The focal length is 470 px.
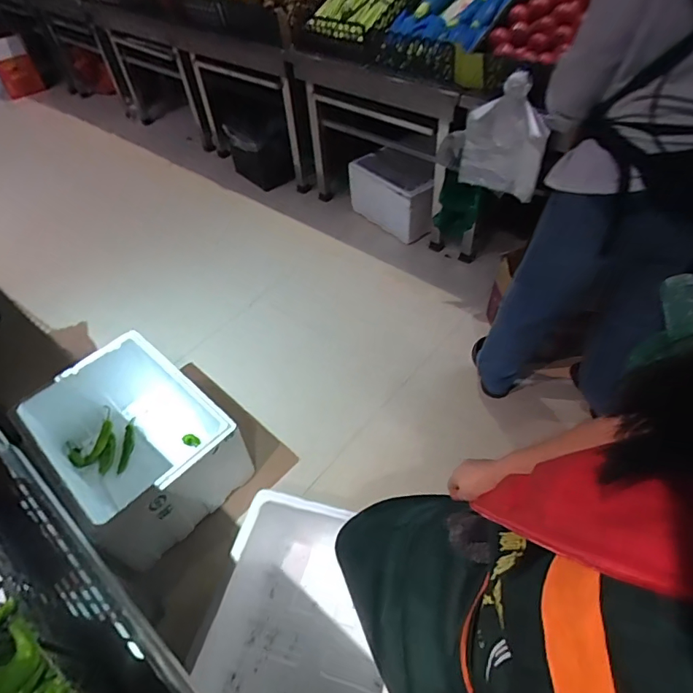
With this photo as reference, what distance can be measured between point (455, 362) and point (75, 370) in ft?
4.25

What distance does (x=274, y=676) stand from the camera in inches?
44.71

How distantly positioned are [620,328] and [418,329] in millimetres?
732

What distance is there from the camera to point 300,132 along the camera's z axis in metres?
2.26

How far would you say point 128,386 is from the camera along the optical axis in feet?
5.32

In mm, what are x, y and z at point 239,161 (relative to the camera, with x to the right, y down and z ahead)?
(-591, -1022, 2577)

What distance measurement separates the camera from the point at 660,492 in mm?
237

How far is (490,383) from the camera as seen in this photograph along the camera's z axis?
65.10 inches

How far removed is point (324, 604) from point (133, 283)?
157.7 cm

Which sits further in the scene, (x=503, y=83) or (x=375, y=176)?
(x=375, y=176)

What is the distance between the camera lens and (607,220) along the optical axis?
99.3cm

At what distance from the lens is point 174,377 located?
1.44 m

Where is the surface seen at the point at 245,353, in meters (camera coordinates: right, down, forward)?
(-0.408, 0.028, 1.882)

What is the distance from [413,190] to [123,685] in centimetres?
192.1

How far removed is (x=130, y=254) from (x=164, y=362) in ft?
3.32

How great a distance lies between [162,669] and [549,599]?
1.752 feet

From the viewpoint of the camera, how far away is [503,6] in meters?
1.62

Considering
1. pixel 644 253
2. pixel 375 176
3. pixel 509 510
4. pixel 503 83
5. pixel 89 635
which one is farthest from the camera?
pixel 375 176

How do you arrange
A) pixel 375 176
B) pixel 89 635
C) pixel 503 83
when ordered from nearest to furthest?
pixel 89 635 → pixel 503 83 → pixel 375 176

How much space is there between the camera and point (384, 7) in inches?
70.96

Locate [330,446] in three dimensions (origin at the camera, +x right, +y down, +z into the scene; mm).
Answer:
(-55, 335, 1569)

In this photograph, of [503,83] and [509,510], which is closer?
[509,510]

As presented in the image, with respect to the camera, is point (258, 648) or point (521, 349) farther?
point (521, 349)
